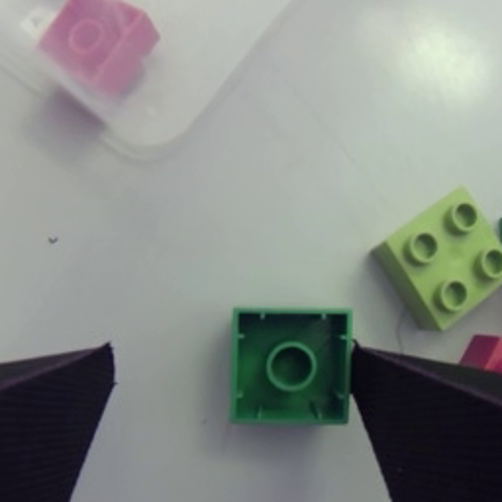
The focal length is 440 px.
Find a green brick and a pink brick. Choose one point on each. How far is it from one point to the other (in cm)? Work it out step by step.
Green brick: pixel (291, 342), depth: about 11.5 cm
Pink brick: pixel (99, 40), depth: about 12.9 cm
Offset across the image: about 10.9 cm
Depth offset = 12.9 - 11.5 = 1.4 cm
Distance = sqrt(offset across the image^2 + depth offset^2) = sqrt(10.9^2 + 1.4^2) = 11.0 cm
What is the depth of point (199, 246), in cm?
14.1
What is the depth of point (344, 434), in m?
0.128
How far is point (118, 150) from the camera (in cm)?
14.9
